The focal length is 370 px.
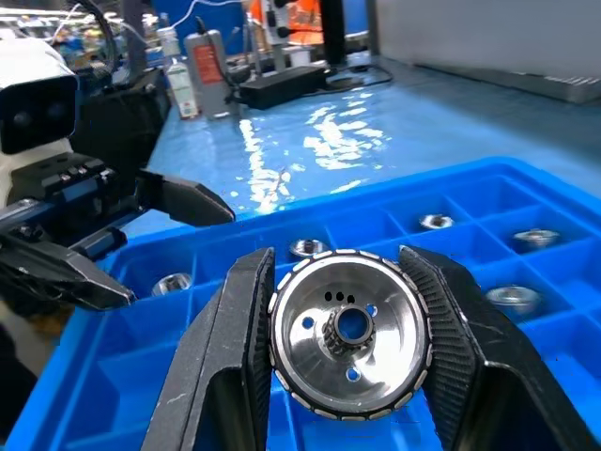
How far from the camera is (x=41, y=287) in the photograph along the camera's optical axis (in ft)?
0.536

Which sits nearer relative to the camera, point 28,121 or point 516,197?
point 28,121

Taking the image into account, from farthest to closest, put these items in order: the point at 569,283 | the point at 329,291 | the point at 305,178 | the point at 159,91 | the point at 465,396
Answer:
the point at 159,91 > the point at 305,178 > the point at 569,283 > the point at 329,291 > the point at 465,396

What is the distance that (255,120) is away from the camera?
77.6cm

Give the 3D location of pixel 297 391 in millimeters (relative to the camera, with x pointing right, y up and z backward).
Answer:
(1, -33, -73)

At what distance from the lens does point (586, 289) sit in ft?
0.701

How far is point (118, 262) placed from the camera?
27.5 centimetres

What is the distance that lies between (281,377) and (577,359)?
0.189m

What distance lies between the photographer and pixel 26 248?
16.6 centimetres

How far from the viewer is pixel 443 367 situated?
71mm

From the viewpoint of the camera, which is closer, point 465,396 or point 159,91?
point 465,396

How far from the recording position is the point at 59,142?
0.649 ft

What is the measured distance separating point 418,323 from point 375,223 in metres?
0.224

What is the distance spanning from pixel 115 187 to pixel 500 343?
0.205m

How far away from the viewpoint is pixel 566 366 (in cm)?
18.4

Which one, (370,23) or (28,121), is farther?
(370,23)

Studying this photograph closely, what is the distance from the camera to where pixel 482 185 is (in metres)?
0.293

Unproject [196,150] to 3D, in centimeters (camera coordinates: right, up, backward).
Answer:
(-17.6, 13.7, -67.5)

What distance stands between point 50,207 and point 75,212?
14 mm

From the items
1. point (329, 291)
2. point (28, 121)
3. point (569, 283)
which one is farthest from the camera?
point (569, 283)

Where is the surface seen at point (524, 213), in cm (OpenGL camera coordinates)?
(15.9, 0.8, -24.9)
